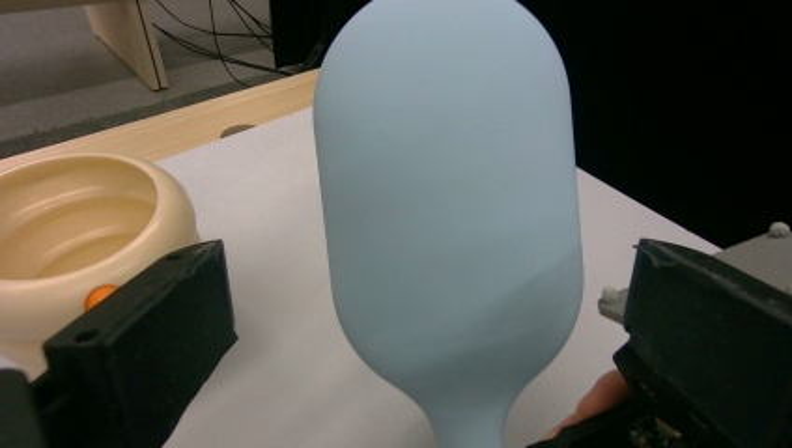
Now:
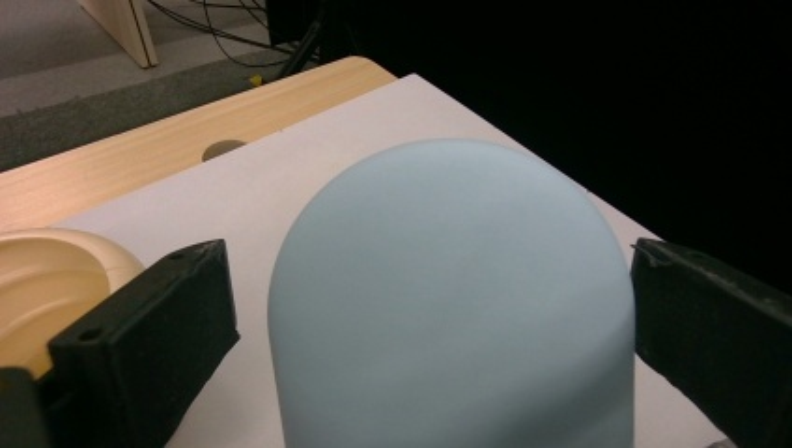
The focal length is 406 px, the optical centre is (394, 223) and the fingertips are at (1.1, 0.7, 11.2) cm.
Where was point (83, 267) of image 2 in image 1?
[131, 193]
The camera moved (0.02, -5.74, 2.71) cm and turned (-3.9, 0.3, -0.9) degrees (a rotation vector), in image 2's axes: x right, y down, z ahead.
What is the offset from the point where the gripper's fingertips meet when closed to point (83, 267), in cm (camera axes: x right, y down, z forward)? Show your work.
In image 1: (131, 193)
Lens distortion: small
With the camera's turn undone = (131, 193) rotated by (3.9, -0.3, 0.9) degrees = (127, 161)
Shift in y = 161 - 267 = -106 px
Pixels from centre = 161 - 223 = -62 px
Depth = (focal length × move down - pixels from centre × move ahead) / shift = (406 × (-5.74) - (-62) × 2.71) / (-106) = (-2330.44 - (-168.02)) / (-106) = -2162.42 / (-106) = 20.4 cm
Right of the camera ≈ -15.8 cm
Down from the camera ≈ 2.3 cm
Offset = (right, down, depth) - fingertips = (-15.8, 2.3, 20.4) - (1.1, 0.7, 11.2) = (-16.9, 1.6, 9.2) cm
Is that point where the fingertips would close? no
